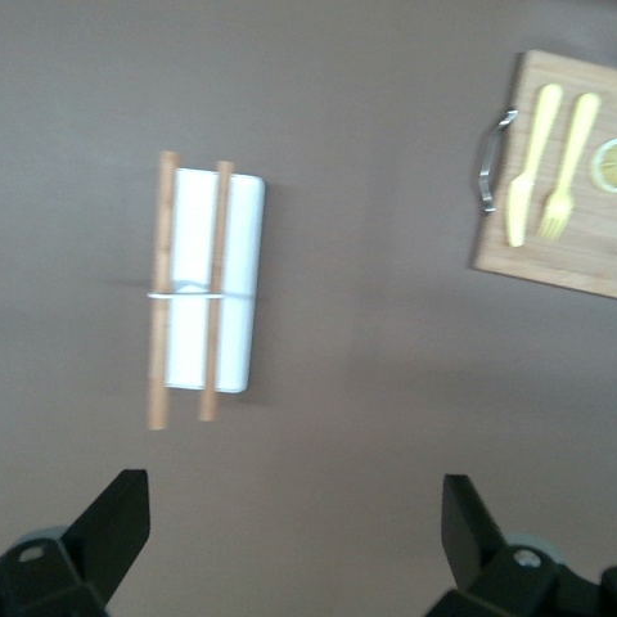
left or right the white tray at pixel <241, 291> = left
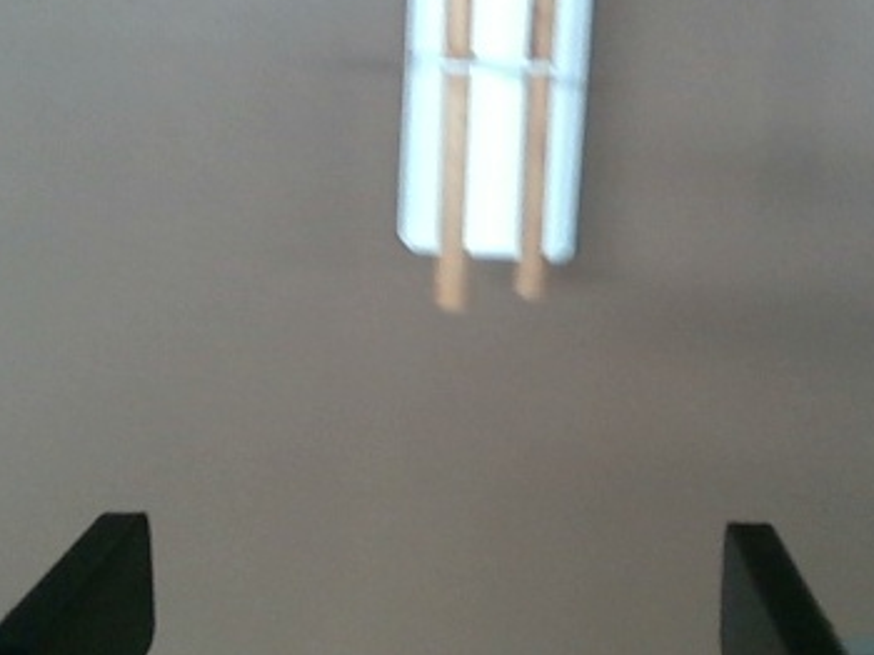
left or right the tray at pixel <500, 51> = right
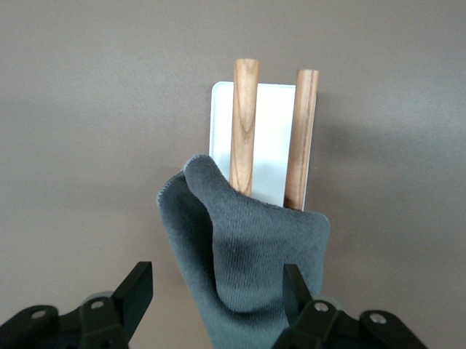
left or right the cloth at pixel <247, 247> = right
